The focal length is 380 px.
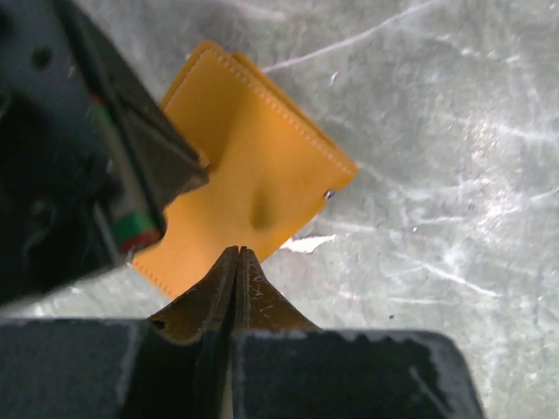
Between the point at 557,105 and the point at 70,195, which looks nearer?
the point at 70,195

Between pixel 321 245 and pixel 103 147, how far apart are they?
133 millimetres

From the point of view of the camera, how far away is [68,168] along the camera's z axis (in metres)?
0.060

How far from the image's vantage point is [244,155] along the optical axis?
0.531 ft

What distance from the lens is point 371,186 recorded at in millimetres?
168

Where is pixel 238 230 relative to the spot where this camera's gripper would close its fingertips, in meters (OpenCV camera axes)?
(-0.003, -0.009, 0.023)

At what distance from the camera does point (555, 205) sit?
0.529 feet

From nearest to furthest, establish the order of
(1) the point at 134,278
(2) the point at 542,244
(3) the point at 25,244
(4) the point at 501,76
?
(3) the point at 25,244 < (4) the point at 501,76 < (2) the point at 542,244 < (1) the point at 134,278

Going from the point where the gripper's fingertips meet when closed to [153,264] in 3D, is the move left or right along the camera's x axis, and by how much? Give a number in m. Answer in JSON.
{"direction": "left", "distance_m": 0.045}

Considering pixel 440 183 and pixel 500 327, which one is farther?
pixel 500 327

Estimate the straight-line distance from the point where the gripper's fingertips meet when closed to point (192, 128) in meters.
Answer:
0.057

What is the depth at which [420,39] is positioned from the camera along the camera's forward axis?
0.479ft

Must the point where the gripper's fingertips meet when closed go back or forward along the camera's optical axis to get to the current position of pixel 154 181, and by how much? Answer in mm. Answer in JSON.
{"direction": "back", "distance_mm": 69}

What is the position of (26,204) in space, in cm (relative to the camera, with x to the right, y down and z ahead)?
(-4.1, -0.1, 5.9)

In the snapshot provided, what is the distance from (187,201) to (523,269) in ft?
0.501

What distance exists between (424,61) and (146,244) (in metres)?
0.130

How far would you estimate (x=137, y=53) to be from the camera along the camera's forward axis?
0.161m

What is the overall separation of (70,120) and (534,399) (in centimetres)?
23.8

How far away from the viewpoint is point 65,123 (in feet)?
0.199

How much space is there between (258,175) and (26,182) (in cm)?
11.1

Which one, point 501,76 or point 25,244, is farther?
point 501,76

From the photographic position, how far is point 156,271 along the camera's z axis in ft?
0.587

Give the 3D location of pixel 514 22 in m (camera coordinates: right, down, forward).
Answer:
(0.084, -0.067, 0.140)

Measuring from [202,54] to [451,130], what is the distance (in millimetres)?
105

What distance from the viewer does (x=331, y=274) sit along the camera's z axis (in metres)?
0.186

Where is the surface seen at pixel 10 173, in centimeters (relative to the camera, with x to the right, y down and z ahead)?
(-4.4, -0.6, 5.9)

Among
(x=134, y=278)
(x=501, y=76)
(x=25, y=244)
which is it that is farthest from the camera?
(x=134, y=278)
